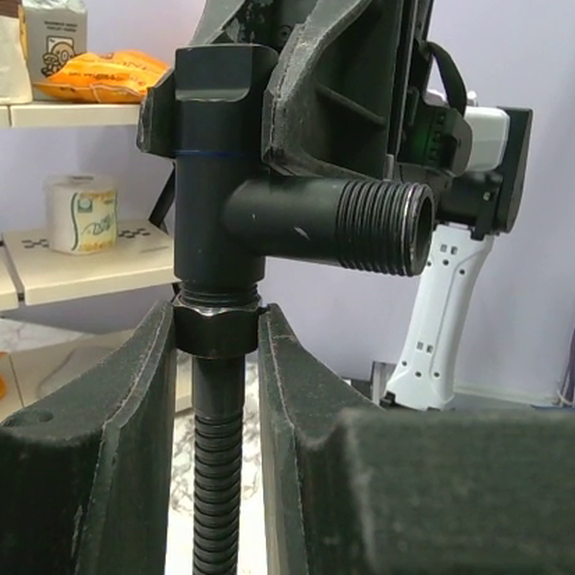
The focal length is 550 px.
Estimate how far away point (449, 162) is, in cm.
31.3
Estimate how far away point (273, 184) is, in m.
0.13
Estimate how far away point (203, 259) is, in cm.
13.5
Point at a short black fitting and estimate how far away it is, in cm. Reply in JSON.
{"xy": [365, 226], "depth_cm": 11.5}
